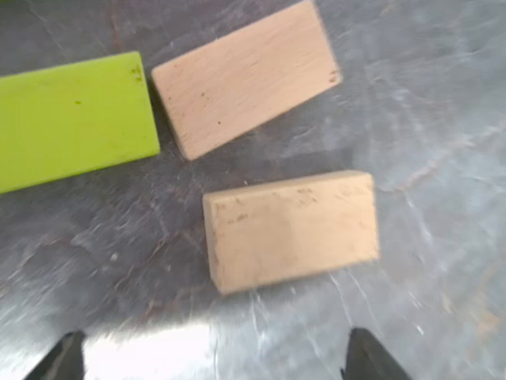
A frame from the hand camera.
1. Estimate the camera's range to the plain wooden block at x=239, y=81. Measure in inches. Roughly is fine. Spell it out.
five inches
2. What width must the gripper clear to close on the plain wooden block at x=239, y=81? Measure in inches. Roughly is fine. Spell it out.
one inch
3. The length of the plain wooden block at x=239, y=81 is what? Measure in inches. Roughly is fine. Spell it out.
two inches
